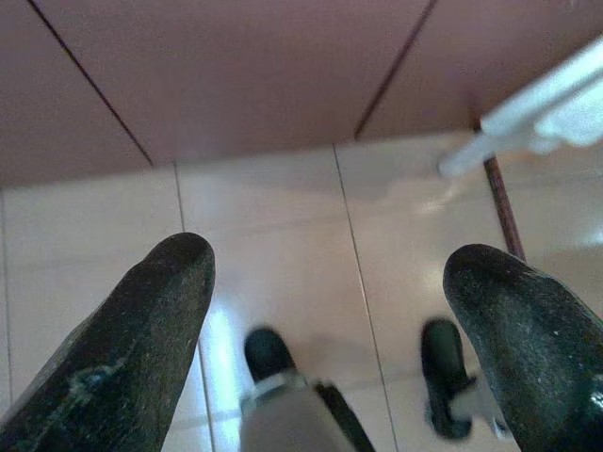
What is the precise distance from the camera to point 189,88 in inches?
17.26

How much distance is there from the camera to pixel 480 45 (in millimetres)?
453

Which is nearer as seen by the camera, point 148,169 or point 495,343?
point 495,343

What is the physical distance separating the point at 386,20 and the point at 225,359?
538 mm

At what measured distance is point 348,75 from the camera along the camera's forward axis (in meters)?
0.47

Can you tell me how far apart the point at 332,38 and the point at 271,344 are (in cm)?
46.4

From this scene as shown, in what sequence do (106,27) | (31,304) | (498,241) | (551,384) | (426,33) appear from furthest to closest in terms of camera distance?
(498,241), (31,304), (426,33), (106,27), (551,384)

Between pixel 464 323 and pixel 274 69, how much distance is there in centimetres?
39.6

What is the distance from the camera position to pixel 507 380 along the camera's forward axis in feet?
0.24

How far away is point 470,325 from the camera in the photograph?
90 millimetres

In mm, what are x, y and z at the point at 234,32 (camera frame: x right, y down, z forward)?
(-66, -182, 361)

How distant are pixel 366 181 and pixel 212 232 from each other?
0.29 meters

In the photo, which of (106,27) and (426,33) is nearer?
(106,27)

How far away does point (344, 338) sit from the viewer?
0.65 m

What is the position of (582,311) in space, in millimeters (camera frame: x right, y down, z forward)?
(49, 15, 66)

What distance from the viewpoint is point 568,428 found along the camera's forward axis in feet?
0.20

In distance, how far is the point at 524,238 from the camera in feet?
2.35

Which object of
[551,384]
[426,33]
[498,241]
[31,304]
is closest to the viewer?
[551,384]

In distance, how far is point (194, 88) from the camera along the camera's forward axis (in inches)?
17.40

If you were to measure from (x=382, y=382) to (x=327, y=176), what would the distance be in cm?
37.3

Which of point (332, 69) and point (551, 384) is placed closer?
point (551, 384)

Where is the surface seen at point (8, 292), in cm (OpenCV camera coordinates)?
(-48.6, 11.3, 62.1)

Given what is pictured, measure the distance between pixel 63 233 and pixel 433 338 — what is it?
66.3 centimetres
